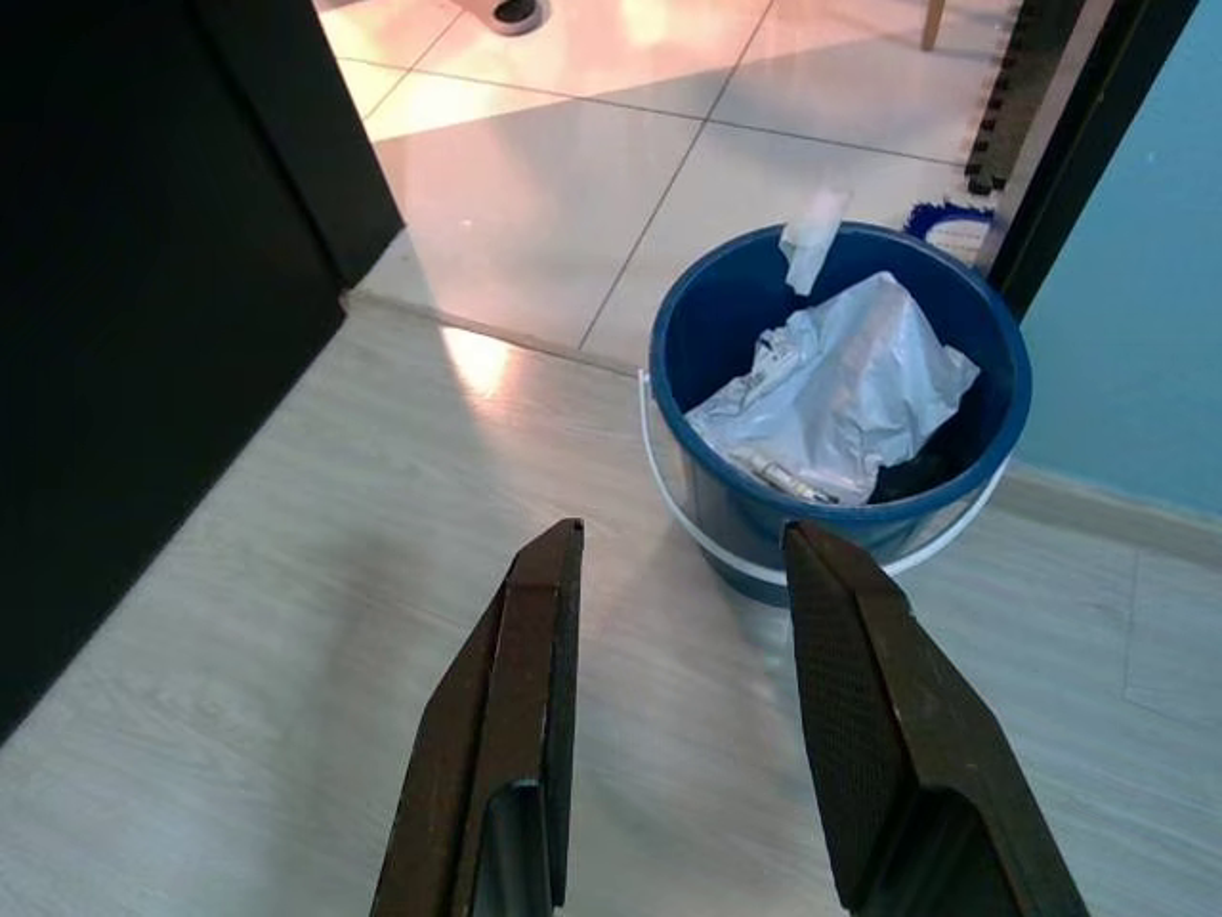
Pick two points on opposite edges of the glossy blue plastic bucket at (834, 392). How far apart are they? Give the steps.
Physical span ~ 27.9 cm
Edges: (682, 451), (1014, 323)
Apparent span = sqrt((1014 - 682)**2 + (451 - 323)**2) = 356 px
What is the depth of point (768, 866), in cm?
67.0
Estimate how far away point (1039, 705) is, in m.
0.71
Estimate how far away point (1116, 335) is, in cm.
58.3
